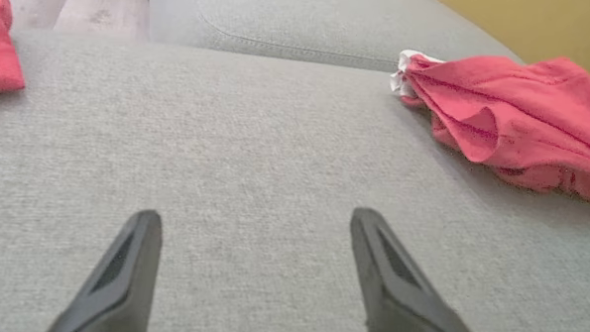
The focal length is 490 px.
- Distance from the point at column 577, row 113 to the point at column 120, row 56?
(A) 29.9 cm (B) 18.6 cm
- A
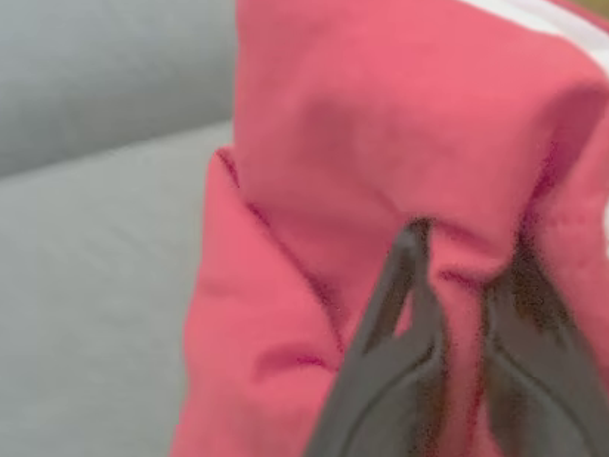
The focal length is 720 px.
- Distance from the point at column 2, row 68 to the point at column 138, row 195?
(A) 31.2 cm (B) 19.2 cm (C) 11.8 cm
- B
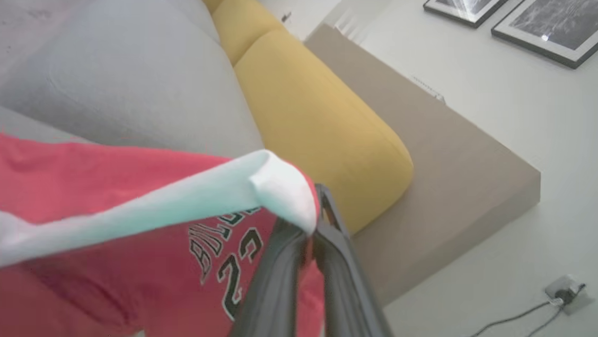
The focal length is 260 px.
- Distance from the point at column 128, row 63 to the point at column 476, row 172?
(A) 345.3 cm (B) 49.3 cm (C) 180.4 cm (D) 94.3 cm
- D
